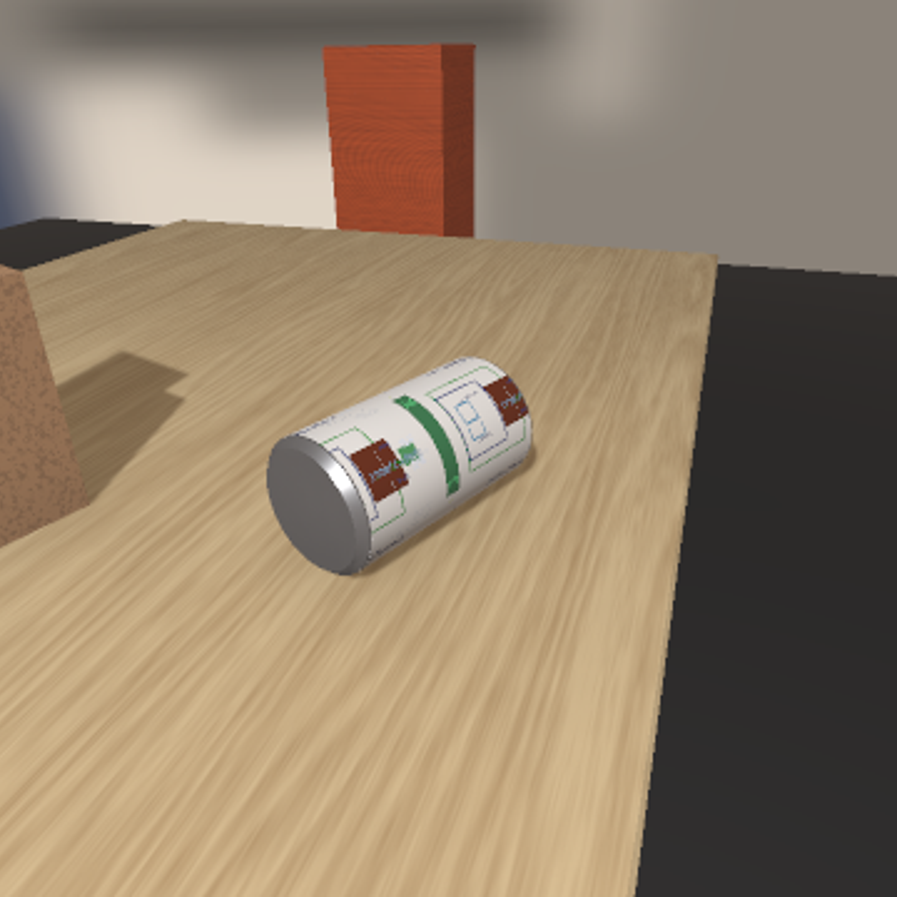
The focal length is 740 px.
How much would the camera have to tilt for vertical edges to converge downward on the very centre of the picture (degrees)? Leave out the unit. 61
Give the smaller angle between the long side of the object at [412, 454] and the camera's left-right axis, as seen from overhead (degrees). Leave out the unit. 49
